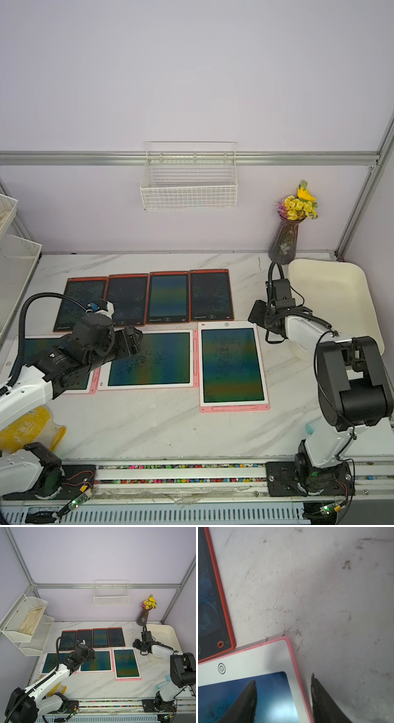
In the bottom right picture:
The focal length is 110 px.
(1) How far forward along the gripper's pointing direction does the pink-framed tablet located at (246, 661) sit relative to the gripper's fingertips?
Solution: Roughly 3.3 cm.
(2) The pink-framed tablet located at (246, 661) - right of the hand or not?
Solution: No.
